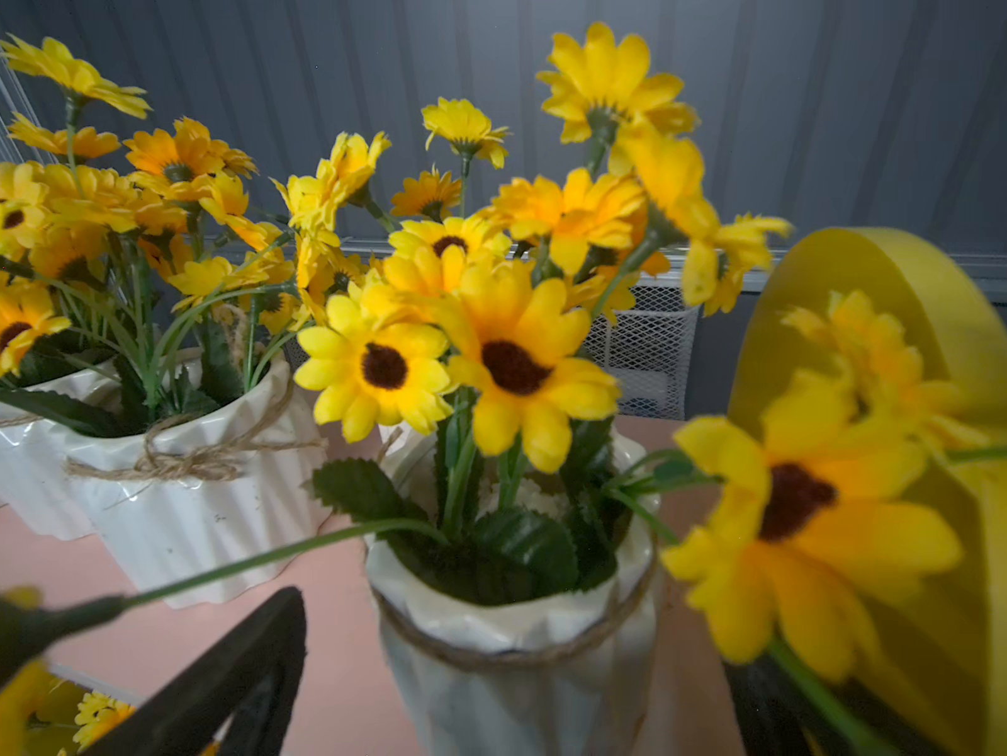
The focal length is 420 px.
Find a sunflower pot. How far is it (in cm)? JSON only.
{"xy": [533, 697], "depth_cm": 9.2}
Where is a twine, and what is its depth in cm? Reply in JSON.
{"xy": [210, 463], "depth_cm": 16.6}
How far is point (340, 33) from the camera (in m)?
0.406
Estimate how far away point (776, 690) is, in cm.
7.5
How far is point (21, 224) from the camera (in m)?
0.144
